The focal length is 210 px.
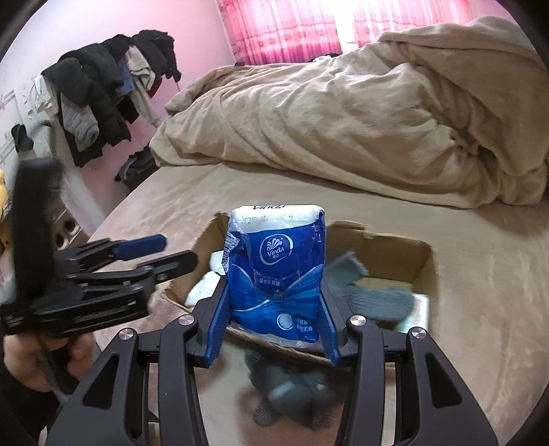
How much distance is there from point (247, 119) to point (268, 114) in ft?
0.184

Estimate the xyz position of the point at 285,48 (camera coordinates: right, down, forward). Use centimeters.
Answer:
(16.6, -213.0, 190.1)

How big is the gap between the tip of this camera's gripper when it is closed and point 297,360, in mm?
99

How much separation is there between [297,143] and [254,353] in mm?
344

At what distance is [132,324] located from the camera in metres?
0.243

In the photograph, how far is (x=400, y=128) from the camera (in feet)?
0.823

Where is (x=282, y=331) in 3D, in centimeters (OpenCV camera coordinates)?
(0.6, 5.6, 10.1)

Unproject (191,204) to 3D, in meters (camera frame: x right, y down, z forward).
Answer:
(-0.168, -0.043, 0.425)

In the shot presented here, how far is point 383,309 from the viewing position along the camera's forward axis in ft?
0.503

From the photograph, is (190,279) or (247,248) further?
(190,279)

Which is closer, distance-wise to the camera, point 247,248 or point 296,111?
point 247,248

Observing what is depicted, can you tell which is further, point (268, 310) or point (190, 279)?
point (190, 279)

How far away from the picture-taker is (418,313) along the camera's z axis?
13.6 centimetres

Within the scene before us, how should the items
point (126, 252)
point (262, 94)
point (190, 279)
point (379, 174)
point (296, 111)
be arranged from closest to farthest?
point (126, 252)
point (190, 279)
point (379, 174)
point (296, 111)
point (262, 94)

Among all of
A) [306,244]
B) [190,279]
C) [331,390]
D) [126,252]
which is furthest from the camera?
[190,279]

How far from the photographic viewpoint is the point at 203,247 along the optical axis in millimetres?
245

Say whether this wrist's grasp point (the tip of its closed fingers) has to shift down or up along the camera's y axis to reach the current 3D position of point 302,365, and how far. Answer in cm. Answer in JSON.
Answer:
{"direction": "down", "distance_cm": 9.2}

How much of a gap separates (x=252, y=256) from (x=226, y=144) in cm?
42.5

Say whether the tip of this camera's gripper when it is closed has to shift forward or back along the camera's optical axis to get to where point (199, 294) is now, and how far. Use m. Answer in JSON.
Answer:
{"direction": "forward", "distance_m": 0.086}

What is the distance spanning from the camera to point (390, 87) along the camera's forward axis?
0.797ft

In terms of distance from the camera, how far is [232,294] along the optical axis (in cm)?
10.6

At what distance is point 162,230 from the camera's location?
1.257ft

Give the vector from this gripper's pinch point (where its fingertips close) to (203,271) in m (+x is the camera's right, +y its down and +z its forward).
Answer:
(-0.084, 0.021, 0.117)

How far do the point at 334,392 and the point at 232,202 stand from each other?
34.9 cm

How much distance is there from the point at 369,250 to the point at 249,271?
0.485ft

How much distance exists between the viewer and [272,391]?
0.471ft

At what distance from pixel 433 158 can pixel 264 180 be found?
32.5 cm
